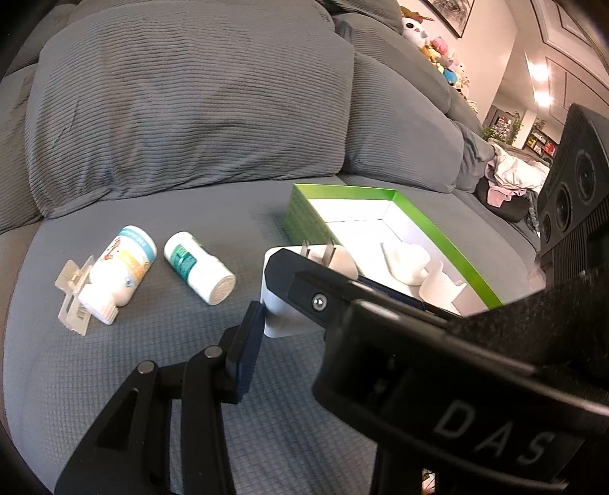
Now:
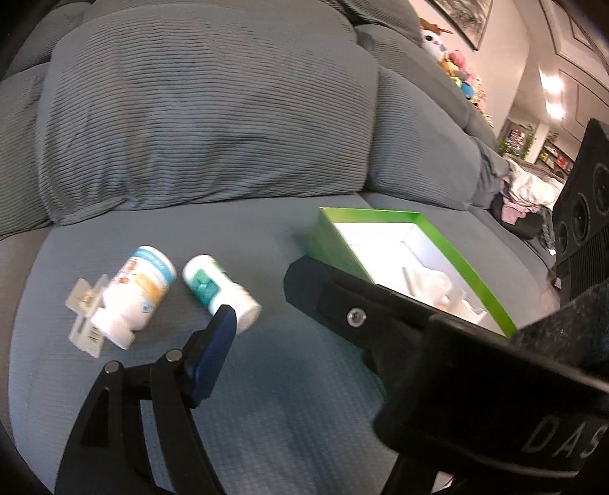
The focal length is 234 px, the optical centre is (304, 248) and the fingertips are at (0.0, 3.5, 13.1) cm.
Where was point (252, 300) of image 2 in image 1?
[227, 270]
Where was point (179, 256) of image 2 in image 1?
[161, 236]
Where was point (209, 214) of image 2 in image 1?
[190, 198]
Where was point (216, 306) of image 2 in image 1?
[194, 280]
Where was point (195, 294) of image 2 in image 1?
[174, 267]
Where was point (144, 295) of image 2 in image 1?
[128, 270]
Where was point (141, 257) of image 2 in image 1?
[124, 236]
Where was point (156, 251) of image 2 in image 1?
[138, 230]
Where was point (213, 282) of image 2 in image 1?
[191, 255]
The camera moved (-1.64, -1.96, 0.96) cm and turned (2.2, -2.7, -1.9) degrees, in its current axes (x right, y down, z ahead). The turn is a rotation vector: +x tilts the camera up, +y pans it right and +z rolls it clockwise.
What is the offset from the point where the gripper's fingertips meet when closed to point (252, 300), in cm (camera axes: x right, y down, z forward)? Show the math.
Same point in image 1: (227, 270)
Lens distortion: small
Without the rotation = (227, 270) rotated by (-2.2, 2.7, 1.9) degrees = (238, 276)
Parallax in y = 276 - 300 = -24 px
Pixels from centre = 276 - 248 = 28 px
Depth = (focal length · move down - pixels from centre · move ahead) / parallax = (234 · (-1.96) - 28 · 0.96) / (-24) = (-458.64 - 26.88) / (-24) = -485.52 / (-24) = 20.2 cm
Right of the camera ≈ -4.7 cm
Down from the camera ≈ 4.6 cm
Offset = (right, down, depth) - fingertips = (-4.7, 4.6, 20.2) - (0.0, 3.5, 13.1) = (-4.7, 1.1, 7.1) cm
Between the fingers? no
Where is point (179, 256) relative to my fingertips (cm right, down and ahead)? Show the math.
Same point in image 1: (161, 236)
Lens distortion: too large to triangulate
Estimated depth ≈ 25.8 cm
Right of the camera ≈ -15.5 cm
Down from the camera ≈ 0.9 cm
Offset = (right, down, depth) - fingertips = (-15.5, 0.9, 25.8) - (0.0, 3.5, 13.1) = (-15.5, -2.6, 12.7) cm
Between the fingers? no
